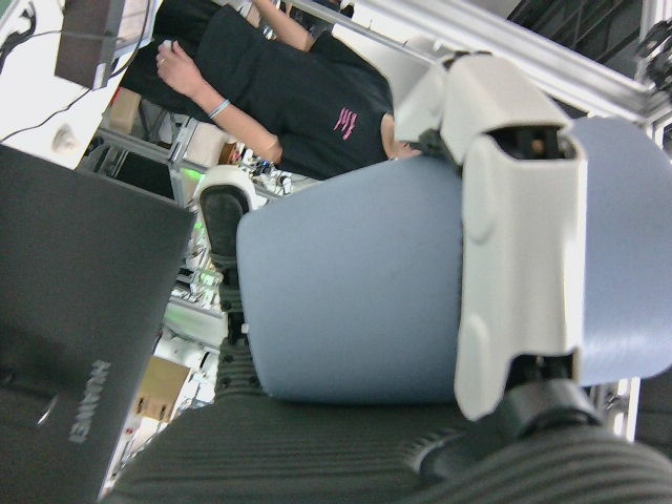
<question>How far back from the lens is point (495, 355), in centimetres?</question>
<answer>7.8 centimetres</answer>
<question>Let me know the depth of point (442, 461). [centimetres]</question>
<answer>7.3 centimetres</answer>
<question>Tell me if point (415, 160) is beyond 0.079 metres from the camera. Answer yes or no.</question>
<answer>yes</answer>
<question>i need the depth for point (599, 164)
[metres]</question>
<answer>0.100 metres</answer>
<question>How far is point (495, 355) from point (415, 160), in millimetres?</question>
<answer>50 millimetres</answer>
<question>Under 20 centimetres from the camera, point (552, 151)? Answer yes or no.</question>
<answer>yes</answer>
